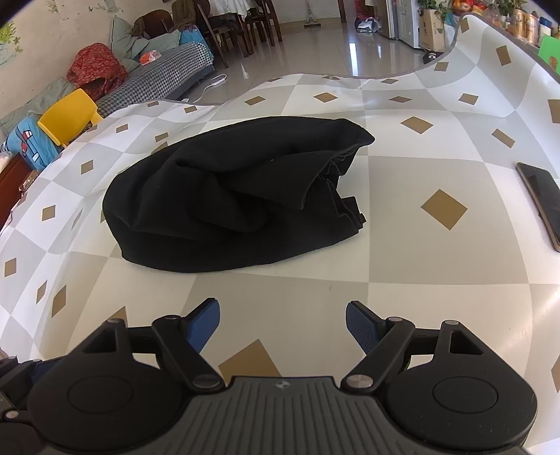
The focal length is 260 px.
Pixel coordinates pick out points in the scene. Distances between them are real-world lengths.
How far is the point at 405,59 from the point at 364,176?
2.04m

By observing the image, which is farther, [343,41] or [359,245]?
[343,41]

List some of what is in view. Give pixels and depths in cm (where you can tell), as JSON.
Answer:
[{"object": "dark phone", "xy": [540, 199]}, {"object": "houndstooth cover", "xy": [165, 78], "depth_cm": 126.4}]

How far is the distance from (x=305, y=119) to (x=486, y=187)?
0.777ft

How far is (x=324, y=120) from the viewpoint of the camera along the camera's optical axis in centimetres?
25.7

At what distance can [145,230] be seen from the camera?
0.21m

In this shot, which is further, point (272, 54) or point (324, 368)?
point (272, 54)

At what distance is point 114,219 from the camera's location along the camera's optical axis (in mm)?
233

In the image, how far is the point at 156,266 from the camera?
0.27 metres

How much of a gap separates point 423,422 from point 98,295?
1.191ft

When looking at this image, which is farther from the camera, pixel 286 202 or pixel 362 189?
pixel 362 189

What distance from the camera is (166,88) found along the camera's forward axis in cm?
129.7

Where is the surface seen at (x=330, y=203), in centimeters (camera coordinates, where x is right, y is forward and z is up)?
(4.1, 21.6, 3.4)

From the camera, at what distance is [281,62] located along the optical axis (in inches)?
70.11

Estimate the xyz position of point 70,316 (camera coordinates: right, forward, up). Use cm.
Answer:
(-29.8, 26.6, -10.3)

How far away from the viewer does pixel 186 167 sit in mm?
172

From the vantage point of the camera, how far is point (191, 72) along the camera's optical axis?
1.52 m

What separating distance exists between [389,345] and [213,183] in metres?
0.17
